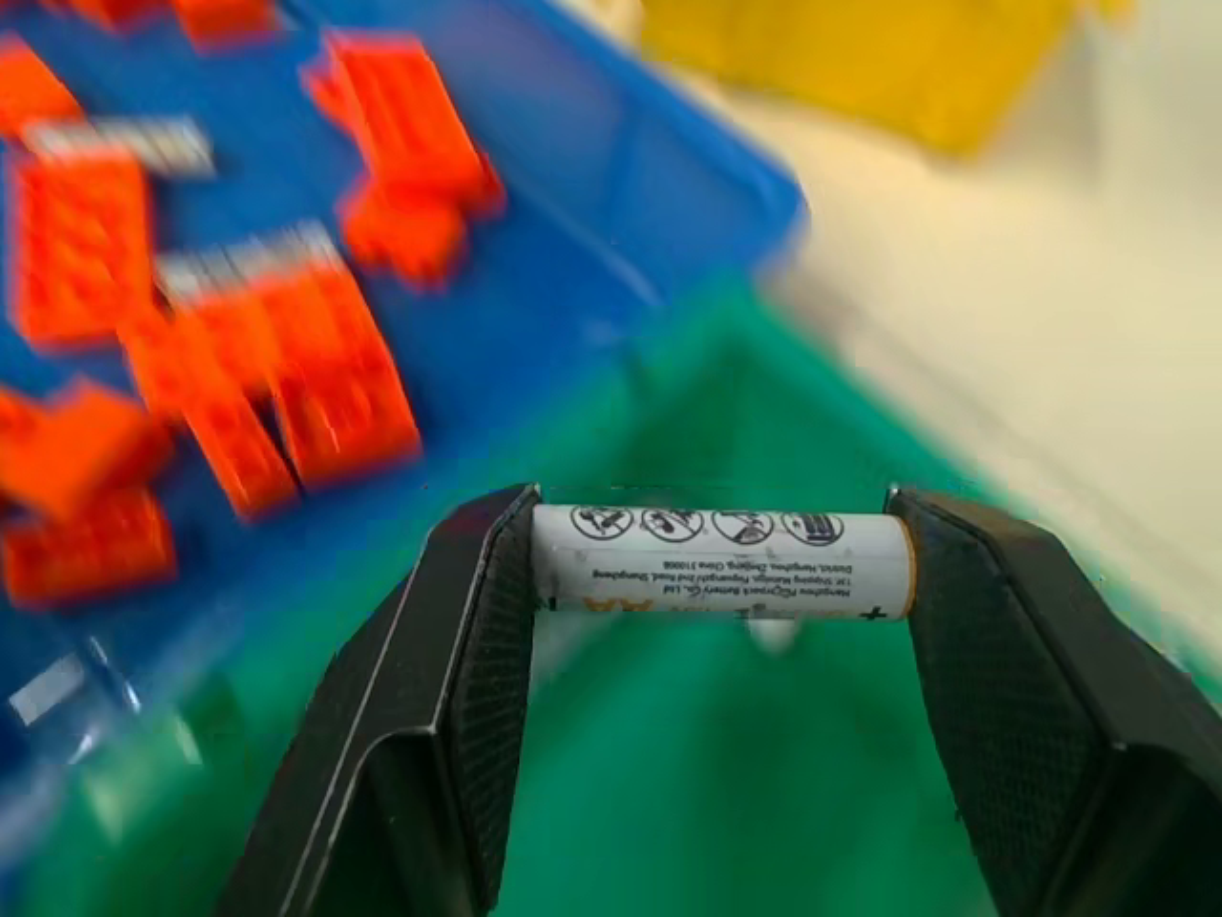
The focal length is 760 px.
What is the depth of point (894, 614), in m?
0.091
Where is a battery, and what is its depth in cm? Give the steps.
Location: (720, 558)
Endpoints: (536, 557), (914, 568)
Span in pixels = sqrt((914 - 536)^2 + (568 - 557)^2) = 378 px
Real span ≈ 4.6 cm
Depth = focal length * real span / span in pixels = 760 * 4.6 / 378 = 9.2 cm
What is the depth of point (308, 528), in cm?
18.4
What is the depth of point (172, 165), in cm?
23.4
